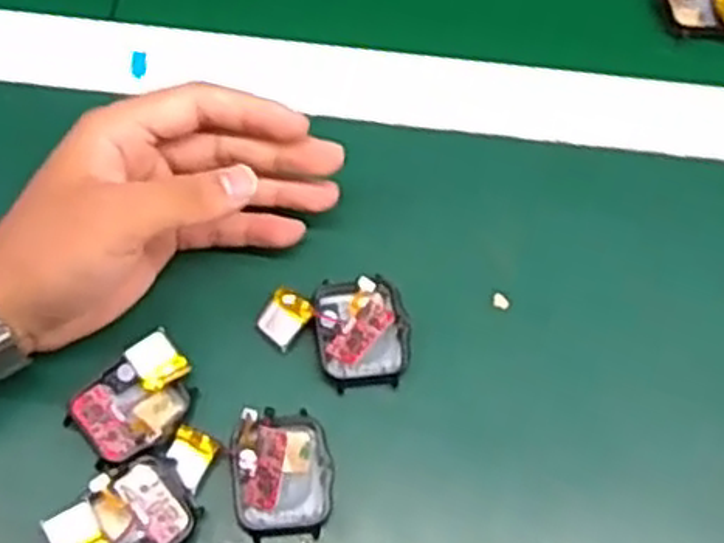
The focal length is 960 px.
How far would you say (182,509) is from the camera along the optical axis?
1.204 feet

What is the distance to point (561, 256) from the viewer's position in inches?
16.90

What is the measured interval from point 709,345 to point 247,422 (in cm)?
19.2

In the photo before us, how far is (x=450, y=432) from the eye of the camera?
39.9cm

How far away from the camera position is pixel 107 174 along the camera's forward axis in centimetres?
35.6

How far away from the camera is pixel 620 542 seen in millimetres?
385

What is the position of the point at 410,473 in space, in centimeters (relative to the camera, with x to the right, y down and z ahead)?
(1.9, 8.1, 39.2)

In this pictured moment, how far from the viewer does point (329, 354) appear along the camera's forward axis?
1.301ft

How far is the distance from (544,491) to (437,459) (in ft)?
0.142

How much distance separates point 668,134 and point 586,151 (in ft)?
0.136

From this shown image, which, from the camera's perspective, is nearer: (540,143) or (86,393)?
(86,393)

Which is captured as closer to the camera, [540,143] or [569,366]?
[569,366]

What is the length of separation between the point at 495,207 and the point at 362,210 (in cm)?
6.1

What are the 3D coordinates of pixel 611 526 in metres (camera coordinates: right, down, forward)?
(0.096, 0.099, 0.387)

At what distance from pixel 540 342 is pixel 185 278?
15.3 centimetres

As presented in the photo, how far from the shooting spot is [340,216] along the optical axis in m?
0.428

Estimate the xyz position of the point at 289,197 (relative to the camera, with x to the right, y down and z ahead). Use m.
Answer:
(-0.031, -0.031, 0.404)

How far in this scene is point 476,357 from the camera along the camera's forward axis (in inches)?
16.13

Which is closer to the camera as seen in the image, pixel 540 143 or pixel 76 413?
pixel 76 413

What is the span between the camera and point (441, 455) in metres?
0.396

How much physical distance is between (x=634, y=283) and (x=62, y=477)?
0.251 metres
